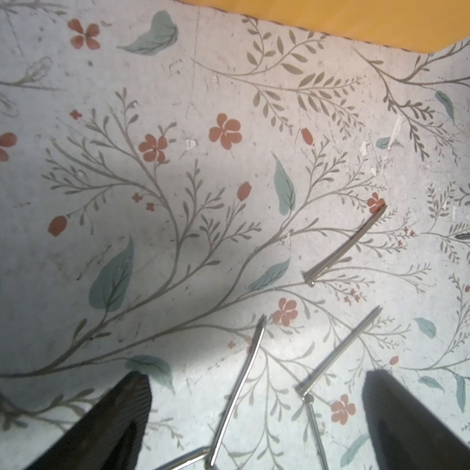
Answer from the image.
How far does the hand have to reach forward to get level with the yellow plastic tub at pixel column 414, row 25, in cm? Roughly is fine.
Approximately 11 cm.
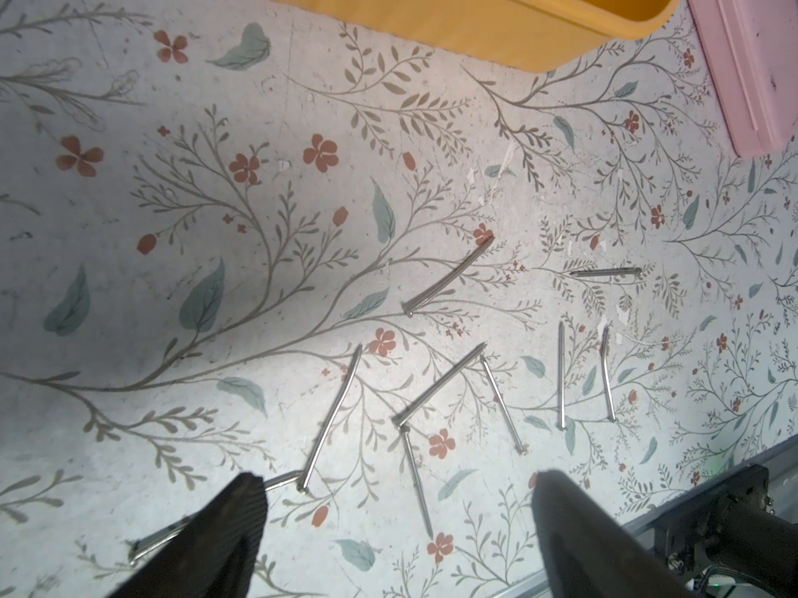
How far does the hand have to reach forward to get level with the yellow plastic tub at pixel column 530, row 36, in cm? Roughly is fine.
Approximately 13 cm.
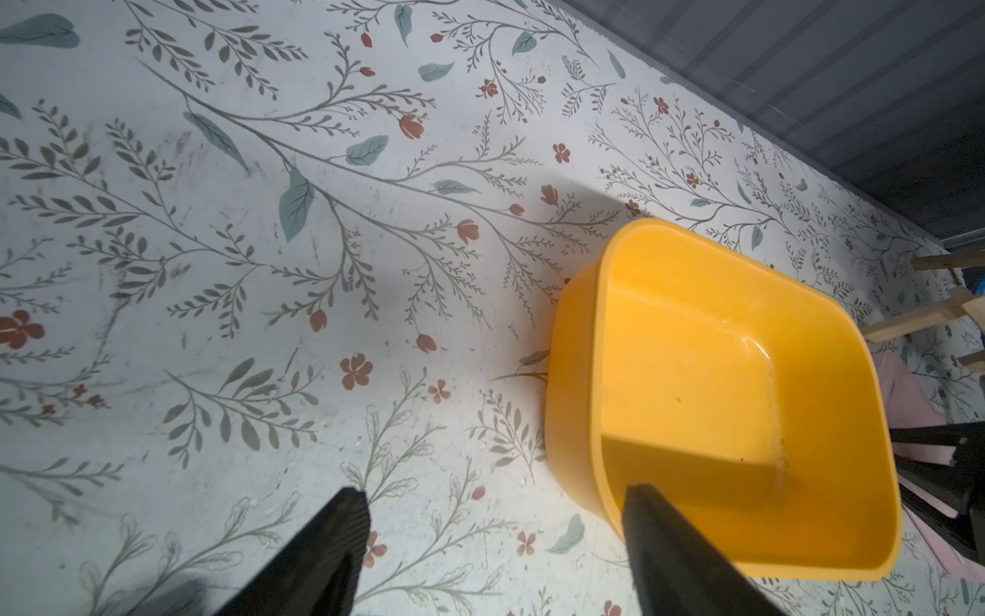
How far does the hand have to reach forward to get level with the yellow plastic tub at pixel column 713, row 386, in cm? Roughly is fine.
Approximately 15 cm.
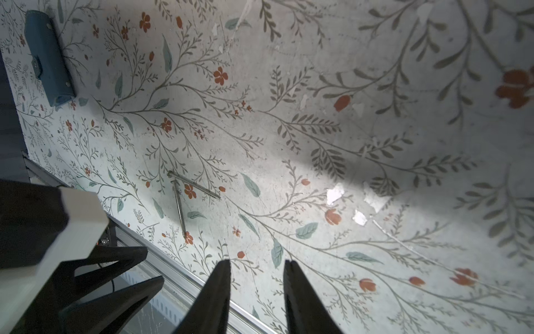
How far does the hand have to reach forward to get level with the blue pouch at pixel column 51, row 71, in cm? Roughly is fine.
Approximately 23 cm.
